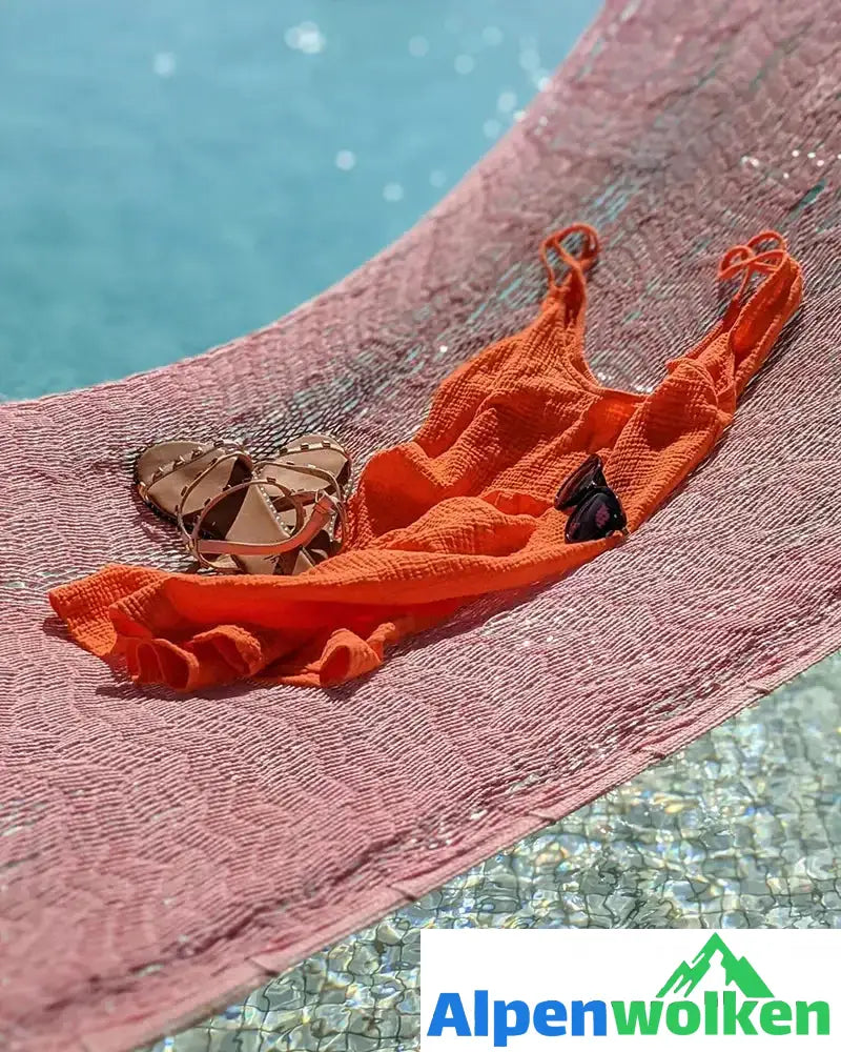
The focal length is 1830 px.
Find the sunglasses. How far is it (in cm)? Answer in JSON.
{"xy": [590, 504], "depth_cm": 219.7}
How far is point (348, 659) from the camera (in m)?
2.02
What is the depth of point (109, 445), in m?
2.43
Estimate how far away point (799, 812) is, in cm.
262.9
